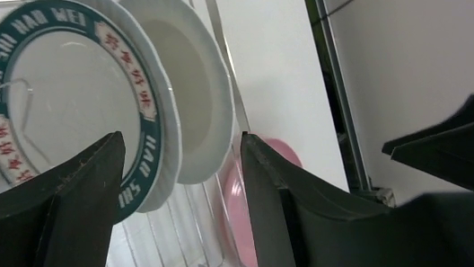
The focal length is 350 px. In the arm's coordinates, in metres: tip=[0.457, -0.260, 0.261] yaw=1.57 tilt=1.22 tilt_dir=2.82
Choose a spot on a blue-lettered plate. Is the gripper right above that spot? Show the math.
Blue-lettered plate: at (68, 64)
Where the gripper would land: (32, 159)
Offset right in the picture ≈ 0.001 m
Offset up in the picture ≈ 0.069 m
Picture right, in the arm's axes = (cos(yaw), sin(yaw)) = (cos(1.57), sin(1.57)) = (0.001, 1.000)
Picture up, in the arm's axes = (-sin(yaw), cos(yaw)) = (-1.000, 0.001)
Move = offset right × picture right + offset up × picture up = 0.001 × (0.001, 1.000) + 0.069 × (-1.000, 0.001) = (-0.069, 0.001) m
New position = tip + move = (0.457, -0.260) + (-0.069, 0.001) = (0.388, -0.259) m
Length of the move = √((-0.069)² + 0.001²) = 0.069 m
Lined up (within 0.02 m)? 0.069 ≥ 0.02, so no
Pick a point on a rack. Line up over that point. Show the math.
Rack: at (171, 261)
Where the gripper would land: (32, 159)
Offset right in the picture ≈ 0.185 m
Offset up in the picture ≈ -0.115 m
Picture right, in the arm's axes = (cos(yaw), sin(yaw)) = (cos(1.57), sin(1.57)) = (0.001, 1.000)
Picture up, in the arm's axes = (-sin(yaw), cos(yaw)) = (-1.000, 0.001)
Move = offset right × picture right + offset up × picture up = 0.185 × (0.001, 1.000) + (-0.115) × (-1.000, 0.001) = (0.115, 0.185) m
New position = tip + move = (0.457, -0.260) + (0.115, 0.185) = (0.572, -0.075) m
Length of the move = √(0.115² + 0.185²) = 0.218 m
Already lined up (within 0.02 m)? 0.218 ≥ 0.02, so no
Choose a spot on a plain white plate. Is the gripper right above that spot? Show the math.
Plain white plate: at (188, 50)
Where the gripper would land: (32, 159)
Offset right in the picture ≈ 0.074 m
Offset up in the picture ≈ 0.081 m
Picture right, in the arm's axes = (cos(yaw), sin(yaw)) = (cos(1.57), sin(1.57)) = (0.001, 1.000)
Picture up, in the arm's axes = (-sin(yaw), cos(yaw)) = (-1.000, 0.001)
Move = offset right × picture right + offset up × picture up = 0.074 × (0.001, 1.000) + 0.081 × (-1.000, 0.001) = (-0.081, 0.074) m
New position = tip + move = (0.457, -0.260) + (-0.081, 0.074) = (0.376, -0.186) m
Length of the move = √((-0.081)² + 0.074²) = 0.110 m
Lined up (within 0.02 m)? 0.110 ≥ 0.02, so no
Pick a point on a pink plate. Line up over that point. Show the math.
Pink plate: at (235, 202)
Where the gripper would land: (32, 159)
Offset right in the picture ≈ 0.297 m
Offset up in the picture ≈ -0.052 m
Picture right, in the arm's axes = (cos(yaw), sin(yaw)) = (cos(1.57), sin(1.57)) = (0.001, 1.000)
Picture up, in the arm's axes = (-sin(yaw), cos(yaw)) = (-1.000, 0.001)
Move = offset right × picture right + offset up × picture up = 0.297 × (0.001, 1.000) + (-0.052) × (-1.000, 0.001) = (0.052, 0.297) m
New position = tip + move = (0.457, -0.260) + (0.052, 0.297) = (0.509, 0.037) m
Length of the move = √(0.052² + 0.297²) = 0.302 m
Already lined up (within 0.02 m)? 0.302 ≥ 0.02, so no
